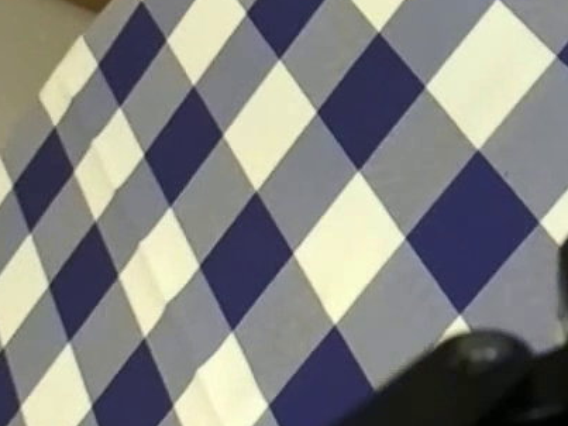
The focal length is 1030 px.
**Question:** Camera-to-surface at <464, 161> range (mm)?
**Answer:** Approx. 365 mm.

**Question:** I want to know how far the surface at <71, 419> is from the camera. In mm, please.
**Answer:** Approx. 508 mm.

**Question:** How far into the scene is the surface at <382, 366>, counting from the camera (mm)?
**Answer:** Approx. 369 mm.

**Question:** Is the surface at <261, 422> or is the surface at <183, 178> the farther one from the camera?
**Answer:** The surface at <183, 178>.

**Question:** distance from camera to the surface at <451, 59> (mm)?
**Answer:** Approx. 382 mm.

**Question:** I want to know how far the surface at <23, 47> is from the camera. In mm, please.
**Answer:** Approx. 1058 mm.

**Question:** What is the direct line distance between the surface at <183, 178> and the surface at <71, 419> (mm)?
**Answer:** Approx. 122 mm.

